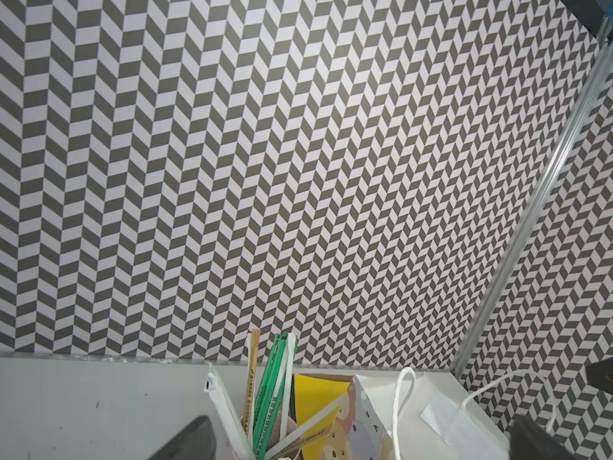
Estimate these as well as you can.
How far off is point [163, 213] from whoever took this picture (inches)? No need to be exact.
23
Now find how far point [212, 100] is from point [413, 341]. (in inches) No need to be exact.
29
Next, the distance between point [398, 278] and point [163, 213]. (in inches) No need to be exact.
21
